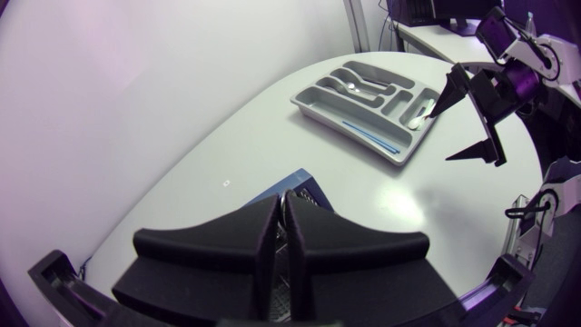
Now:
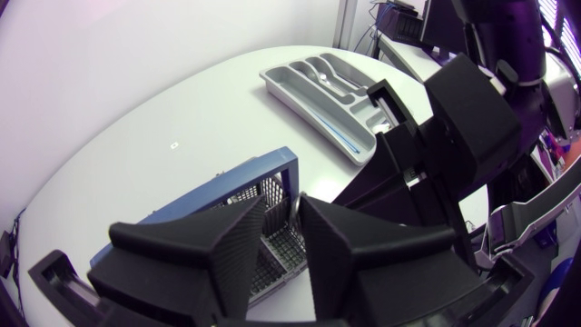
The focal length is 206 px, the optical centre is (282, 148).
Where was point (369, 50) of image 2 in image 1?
[392, 43]
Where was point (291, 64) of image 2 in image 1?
[318, 83]
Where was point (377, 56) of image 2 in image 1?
[402, 47]
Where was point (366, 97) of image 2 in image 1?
[395, 94]
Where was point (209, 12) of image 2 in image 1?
[228, 54]
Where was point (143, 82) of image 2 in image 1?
[187, 131]
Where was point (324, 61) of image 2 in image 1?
[348, 70]
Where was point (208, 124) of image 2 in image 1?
[253, 158]
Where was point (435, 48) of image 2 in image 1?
[451, 20]
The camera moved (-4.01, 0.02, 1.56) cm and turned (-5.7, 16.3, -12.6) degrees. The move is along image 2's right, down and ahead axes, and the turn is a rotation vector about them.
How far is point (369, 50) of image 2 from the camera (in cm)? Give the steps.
Same point in image 1: (392, 43)
Lens distortion: too large to triangulate
Depth ≈ 125.7 cm
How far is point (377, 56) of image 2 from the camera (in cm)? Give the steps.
Same point in image 1: (402, 47)
Lens distortion: too large to triangulate
Depth ≈ 123.4 cm
